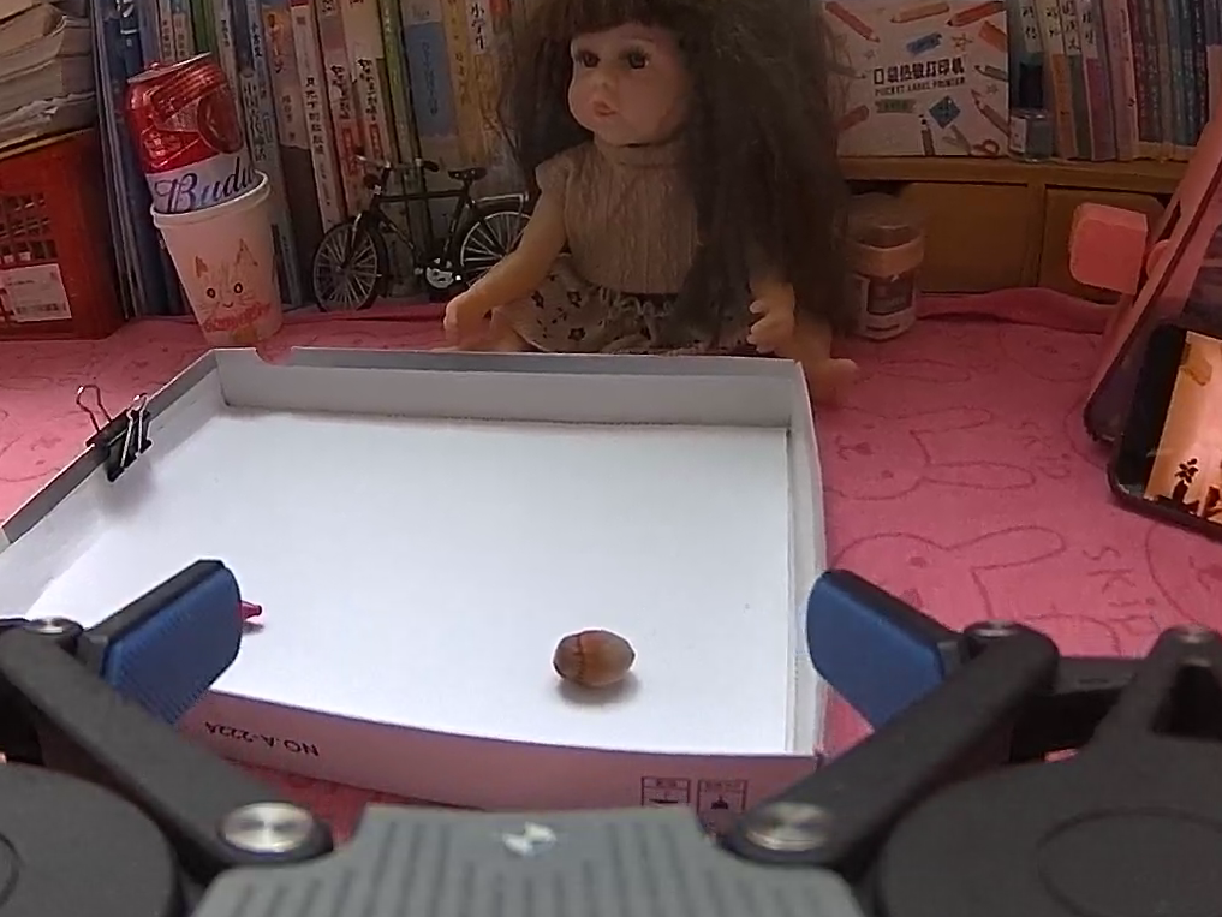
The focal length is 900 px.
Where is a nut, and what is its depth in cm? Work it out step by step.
Pixel: (595, 658)
Endpoints: (553, 661), (635, 661)
Size in pixels = 635 - 553 = 82 px
True size ≈ 2.5 cm
Depth = focal length * true size / size in pixels = 900 * 2.5 / 82 = 27.4 cm
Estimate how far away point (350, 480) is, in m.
0.394
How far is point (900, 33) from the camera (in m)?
0.473
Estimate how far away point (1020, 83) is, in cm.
47.0
